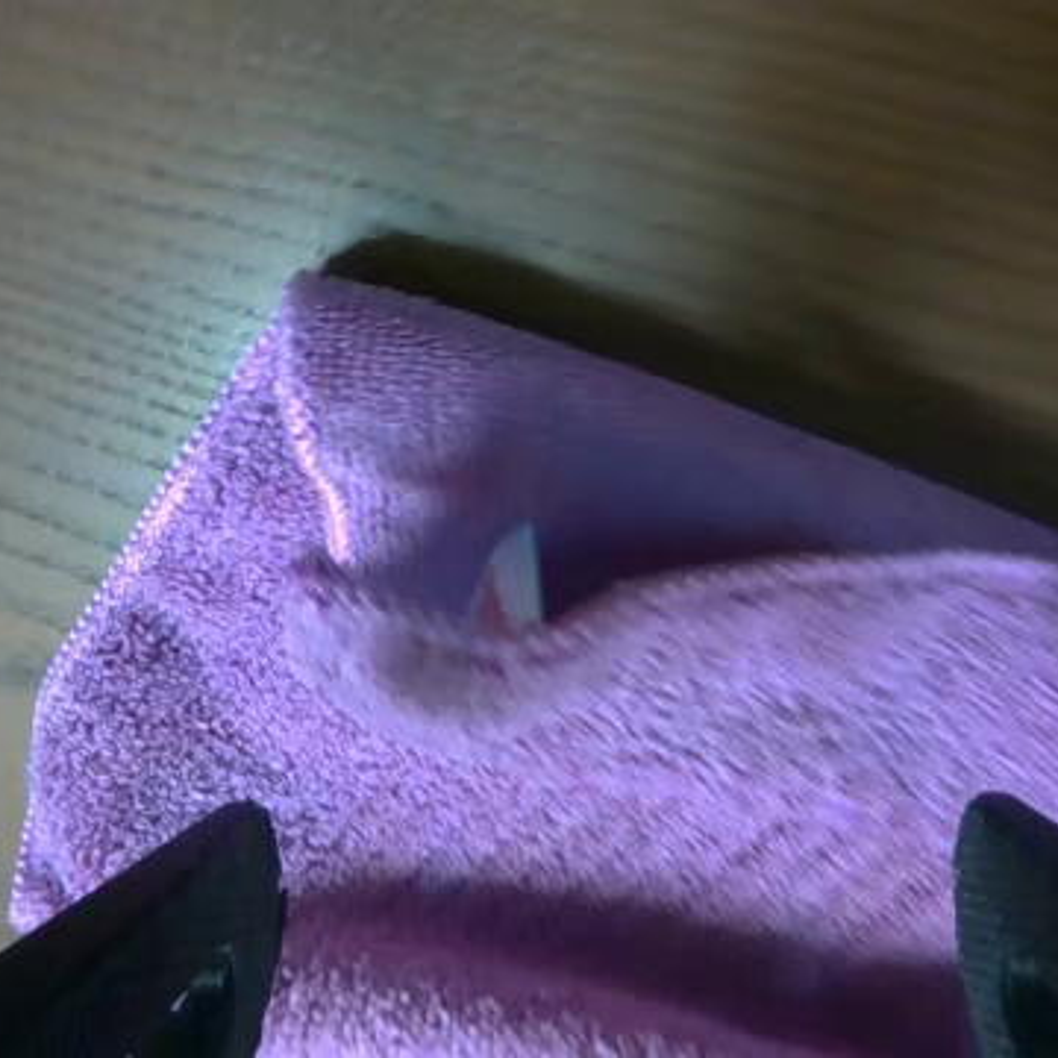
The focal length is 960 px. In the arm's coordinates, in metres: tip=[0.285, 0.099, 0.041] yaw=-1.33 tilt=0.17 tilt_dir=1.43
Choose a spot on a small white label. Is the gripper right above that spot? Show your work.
Small white label: pixel (515, 574)
Spot straight below the gripper: (653, 654)
Error right in the picture ≈ -0.021 m
Error up in the picture ≈ 0.010 m
Picture right, in the arm's axes = (cos(yaw), sin(yaw)) = (cos(-1.33), sin(-1.33)) = (0.238, -0.971)
Picture up, in the arm's axes = (-sin(yaw), cos(yaw)) = (0.971, 0.238)
Move = error right · picture right + error up · picture up = -0.021 · (0.238, -0.971) + 0.010 · (0.971, 0.238) = (0.005, 0.023) m
Goal = tip + move = (0.285, 0.099) + (0.005, 0.023) = (0.290, 0.122) m
Length of the move = √(0.005² + 0.023²) = 0.024 m
Lined up (within 0.02 m)? 0.024 ≥ 0.02, so no
